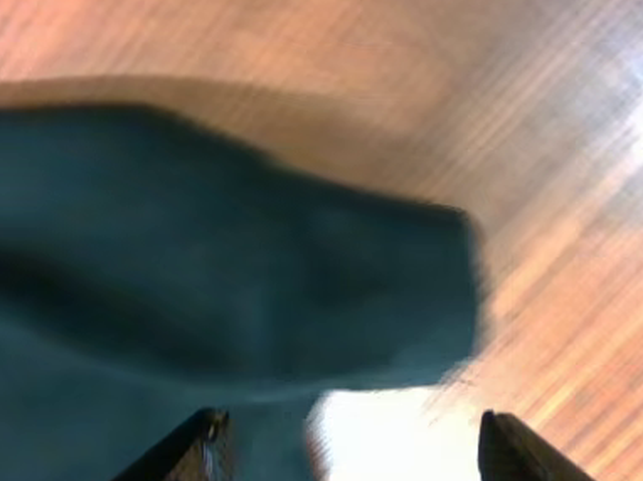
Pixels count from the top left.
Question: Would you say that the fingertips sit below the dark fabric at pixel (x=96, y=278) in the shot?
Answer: Yes.

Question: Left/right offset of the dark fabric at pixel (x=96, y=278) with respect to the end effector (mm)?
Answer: The off-center distance of the dark fabric at pixel (x=96, y=278) from the gripper centerline is 64 mm left.

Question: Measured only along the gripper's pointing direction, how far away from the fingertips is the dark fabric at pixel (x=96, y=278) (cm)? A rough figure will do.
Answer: In the gripper's forward direction, the gap from the tips to the dark fabric at pixel (x=96, y=278) measures 5 cm.

